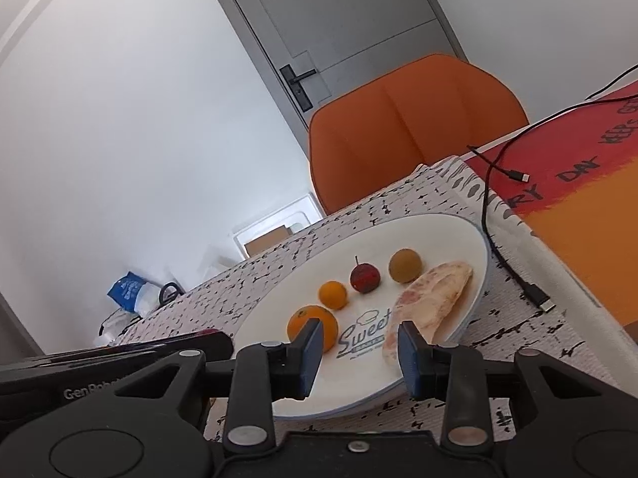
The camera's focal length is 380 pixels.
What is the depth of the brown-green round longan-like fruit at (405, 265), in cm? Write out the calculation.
Physical size ≈ 2.8 cm
Edges: (390, 276), (420, 256)
Size in pixels = √((420 − 390)² + (276 − 256)²) = 36 px
Distance = focal length × physical size ÷ size in pixels = 380 × 2.8 ÷ 36 = 29.6 cm
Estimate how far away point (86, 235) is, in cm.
181.0
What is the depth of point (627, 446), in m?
0.045
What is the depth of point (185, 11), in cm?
142.0
